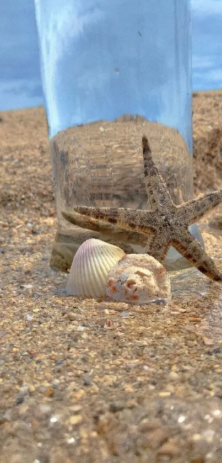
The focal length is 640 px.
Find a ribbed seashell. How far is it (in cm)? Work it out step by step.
Location: (92, 268)
Edge pixels: (76, 296), (107, 243)
Size in the image = sqrt((107 - 76)**2 + (296 - 243)**2) = 61 px
Physical size ~ 3.0 cm
Distance = focal length * physical size / size in the image = 640 * 3.0 / 61 = 31.5 cm
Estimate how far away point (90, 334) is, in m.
0.268
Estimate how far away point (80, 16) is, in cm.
34.4
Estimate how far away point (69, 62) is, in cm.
35.3
